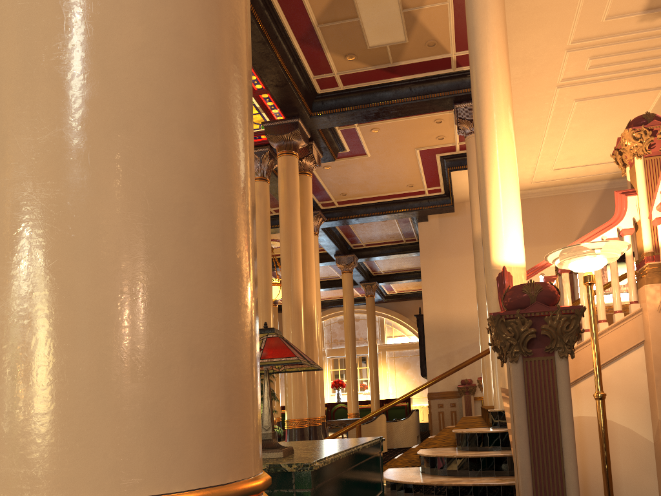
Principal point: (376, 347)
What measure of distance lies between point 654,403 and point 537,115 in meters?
7.91

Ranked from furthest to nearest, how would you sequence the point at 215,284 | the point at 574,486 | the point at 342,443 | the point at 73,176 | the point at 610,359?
the point at 610,359, the point at 574,486, the point at 342,443, the point at 215,284, the point at 73,176

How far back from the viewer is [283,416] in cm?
2373

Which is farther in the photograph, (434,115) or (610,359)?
(434,115)

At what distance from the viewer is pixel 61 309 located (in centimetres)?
53

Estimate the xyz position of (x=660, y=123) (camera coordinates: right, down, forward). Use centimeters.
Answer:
(227, -181, 452)

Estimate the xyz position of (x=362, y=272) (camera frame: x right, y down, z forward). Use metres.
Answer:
(-0.49, -2.74, 20.50)

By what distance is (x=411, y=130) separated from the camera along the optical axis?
10651 millimetres

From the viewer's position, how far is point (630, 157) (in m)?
4.67

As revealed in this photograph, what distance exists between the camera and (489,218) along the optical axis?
4.77 metres

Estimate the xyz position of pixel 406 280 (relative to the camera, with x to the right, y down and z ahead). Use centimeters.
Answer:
(119, -262, 2183)

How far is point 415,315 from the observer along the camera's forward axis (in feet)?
48.6

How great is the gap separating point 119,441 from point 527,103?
1103 centimetres

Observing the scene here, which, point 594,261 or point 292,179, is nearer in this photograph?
point 594,261

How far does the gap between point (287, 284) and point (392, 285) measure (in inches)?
592

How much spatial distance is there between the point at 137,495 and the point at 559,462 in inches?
101

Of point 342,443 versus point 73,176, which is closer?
point 73,176

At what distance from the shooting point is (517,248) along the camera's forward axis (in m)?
4.71

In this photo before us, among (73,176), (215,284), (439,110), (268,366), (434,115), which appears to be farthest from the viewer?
(434,115)

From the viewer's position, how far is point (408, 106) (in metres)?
9.20

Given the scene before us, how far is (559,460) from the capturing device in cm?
279

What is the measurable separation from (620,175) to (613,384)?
11.0m

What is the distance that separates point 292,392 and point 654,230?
594cm
